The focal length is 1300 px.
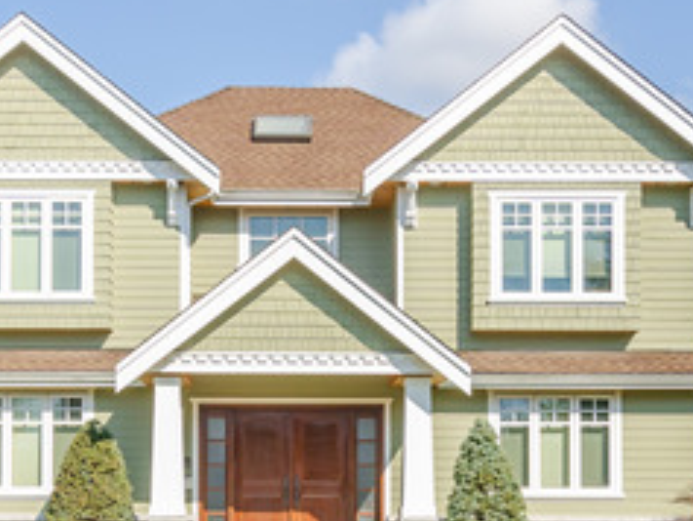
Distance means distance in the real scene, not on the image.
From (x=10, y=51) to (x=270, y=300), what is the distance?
6.59 m

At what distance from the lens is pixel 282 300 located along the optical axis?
62.0 ft

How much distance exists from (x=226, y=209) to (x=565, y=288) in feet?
19.4

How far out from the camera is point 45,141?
848 inches

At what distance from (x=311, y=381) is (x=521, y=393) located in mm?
3455

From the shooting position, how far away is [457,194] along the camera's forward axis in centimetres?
2209

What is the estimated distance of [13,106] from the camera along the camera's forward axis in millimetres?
21615

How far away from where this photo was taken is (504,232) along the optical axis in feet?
71.7

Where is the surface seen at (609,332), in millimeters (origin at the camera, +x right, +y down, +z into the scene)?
(4297, 1195, 21563)

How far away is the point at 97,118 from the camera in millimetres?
21641

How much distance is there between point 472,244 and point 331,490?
4.70 meters

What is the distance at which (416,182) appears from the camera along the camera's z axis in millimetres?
21784

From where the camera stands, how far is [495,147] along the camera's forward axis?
865 inches

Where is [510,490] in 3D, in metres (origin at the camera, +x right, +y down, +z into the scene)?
(2.44, 3.44, 19.43)

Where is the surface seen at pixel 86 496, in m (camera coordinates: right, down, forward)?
(-3.83, 3.46, 18.78)

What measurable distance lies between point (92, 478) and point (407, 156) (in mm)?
7263

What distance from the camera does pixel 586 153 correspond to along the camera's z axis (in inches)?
870

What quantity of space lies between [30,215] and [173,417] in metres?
4.67
